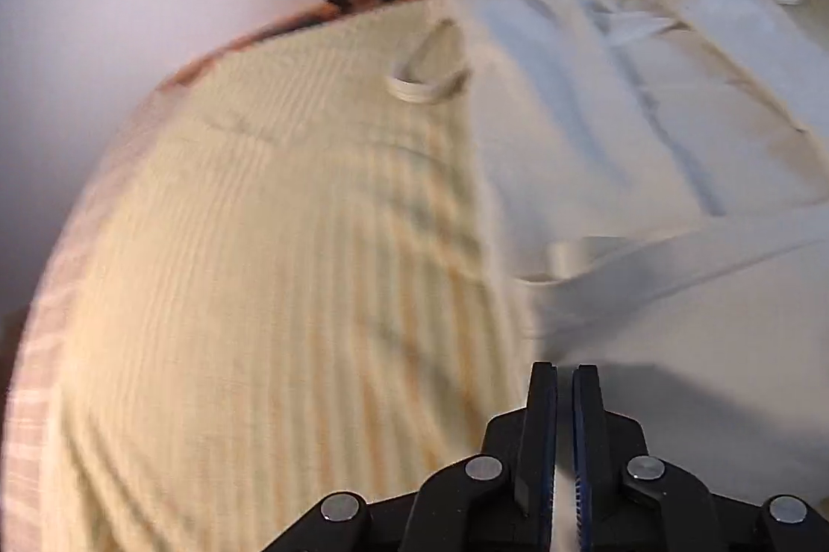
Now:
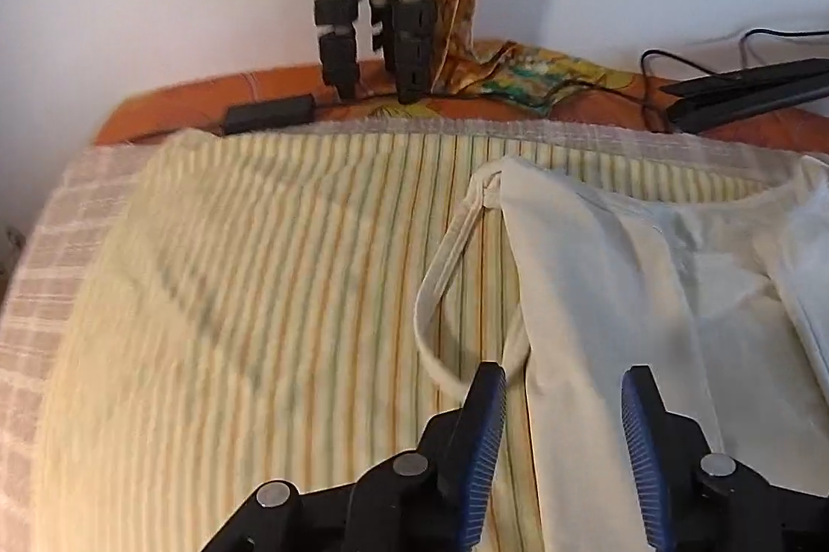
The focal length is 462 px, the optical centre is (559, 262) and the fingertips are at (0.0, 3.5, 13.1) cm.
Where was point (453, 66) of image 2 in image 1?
out of view
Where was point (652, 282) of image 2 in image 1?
[576, 31]
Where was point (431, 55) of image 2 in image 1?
out of view
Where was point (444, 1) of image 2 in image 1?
out of view
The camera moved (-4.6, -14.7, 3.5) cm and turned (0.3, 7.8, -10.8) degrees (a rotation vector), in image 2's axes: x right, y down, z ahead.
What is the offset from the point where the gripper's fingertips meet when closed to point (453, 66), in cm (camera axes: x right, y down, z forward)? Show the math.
Match in image 1: out of view, so can't triangulate
Depth ≈ 27.7 cm
Right of the camera ≈ -7.0 cm
Down from the camera ≈ -12.8 cm
From the fingertips = (right, down, depth) - fingertips = (-7.0, -12.8, 27.7) - (0.0, 3.5, 13.1) = (-7.0, -16.3, 14.6) cm
Between the fingers? no
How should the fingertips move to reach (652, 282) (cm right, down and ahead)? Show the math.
Match in image 1: (576, 31)
Lens distortion: too large to triangulate
Depth ≈ 20.8 cm
Right of the camera = (x - centre x) × depth / focal length = (652 - 559) × 20.8 / 462 = 4.2 cm
Down from the camera = (y - centre y) × depth / focal length = (282 - 262) × 20.8 / 462 = 0.9 cm
From the fingertips = (right, down, depth) - fingertips = (4.2, 0.9, 20.8) - (0.0, 3.5, 13.1) = (4.2, -2.6, 7.7) cm
Between the fingers? no
